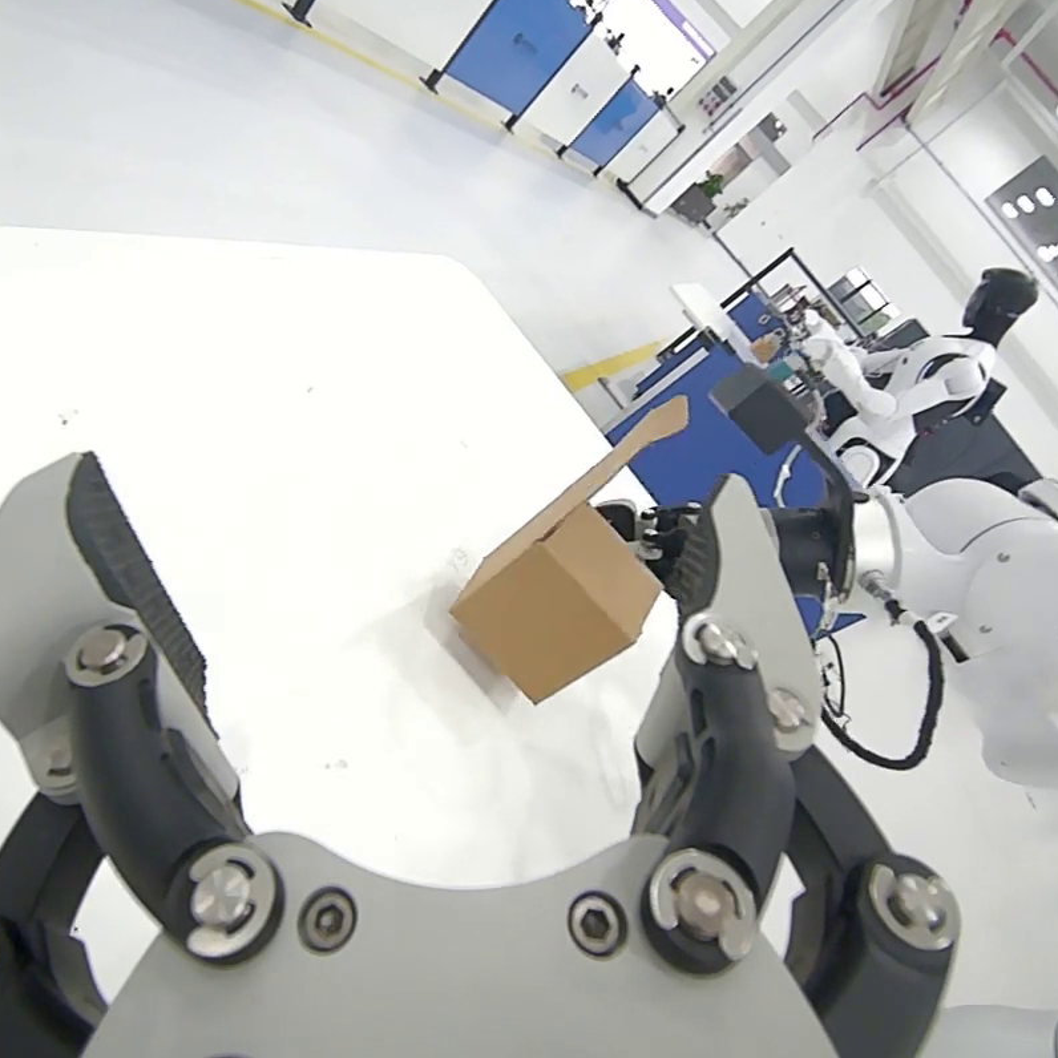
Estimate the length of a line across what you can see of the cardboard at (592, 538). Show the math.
True size ≈ 8.6 cm
Edge pixels: (557, 498), (652, 606)
Apparent size = √((652 - 557)² + (606 - 498)²) = 144 px
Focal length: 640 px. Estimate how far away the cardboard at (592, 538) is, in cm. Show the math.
Depth = focal length · true size / apparent size = 640 · 8.6 / 144 = 38.2 cm
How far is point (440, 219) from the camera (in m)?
2.968
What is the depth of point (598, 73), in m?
5.185
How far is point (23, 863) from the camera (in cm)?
7.7
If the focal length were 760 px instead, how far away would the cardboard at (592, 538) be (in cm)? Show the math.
Depth = focal length · true size / apparent size = 760 · 8.6 / 144 = 45.4 cm
